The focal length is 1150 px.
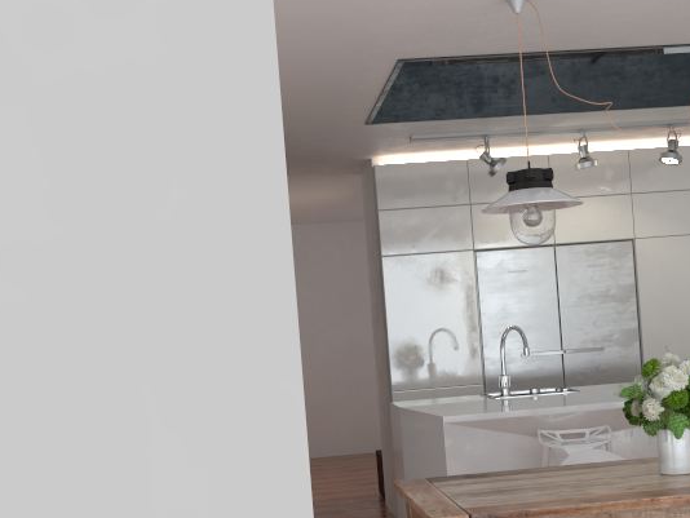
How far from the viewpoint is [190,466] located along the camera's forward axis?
5.59 feet

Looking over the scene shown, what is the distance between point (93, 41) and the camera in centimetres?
174

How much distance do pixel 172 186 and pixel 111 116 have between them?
0.14 meters

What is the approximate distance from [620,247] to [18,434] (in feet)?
21.8

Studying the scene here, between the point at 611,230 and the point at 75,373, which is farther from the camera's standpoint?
the point at 611,230

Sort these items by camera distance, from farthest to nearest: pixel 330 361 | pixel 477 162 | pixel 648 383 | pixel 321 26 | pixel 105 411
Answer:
pixel 330 361
pixel 477 162
pixel 321 26
pixel 648 383
pixel 105 411

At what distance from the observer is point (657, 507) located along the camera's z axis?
3.64 m

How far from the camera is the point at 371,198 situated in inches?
318

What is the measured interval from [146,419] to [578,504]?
2.26 m

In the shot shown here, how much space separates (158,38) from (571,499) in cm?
251

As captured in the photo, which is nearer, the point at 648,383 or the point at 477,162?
the point at 648,383

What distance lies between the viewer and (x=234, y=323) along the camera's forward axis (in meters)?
1.72

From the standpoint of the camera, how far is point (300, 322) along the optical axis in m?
12.3

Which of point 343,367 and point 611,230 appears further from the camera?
point 343,367

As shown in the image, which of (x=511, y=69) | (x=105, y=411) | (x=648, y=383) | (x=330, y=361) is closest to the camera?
(x=105, y=411)

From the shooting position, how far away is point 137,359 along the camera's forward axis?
1710 millimetres

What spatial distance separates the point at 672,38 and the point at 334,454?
7941mm

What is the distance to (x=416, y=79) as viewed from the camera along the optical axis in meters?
6.60

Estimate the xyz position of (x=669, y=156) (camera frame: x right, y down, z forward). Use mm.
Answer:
(2030, -635, 7184)

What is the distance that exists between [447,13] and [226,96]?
2.78 metres

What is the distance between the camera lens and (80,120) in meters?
1.73

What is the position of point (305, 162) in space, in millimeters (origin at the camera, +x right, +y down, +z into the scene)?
(-266, -653, 7874)

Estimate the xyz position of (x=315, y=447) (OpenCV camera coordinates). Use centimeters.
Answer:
(-31, 202, 1220)
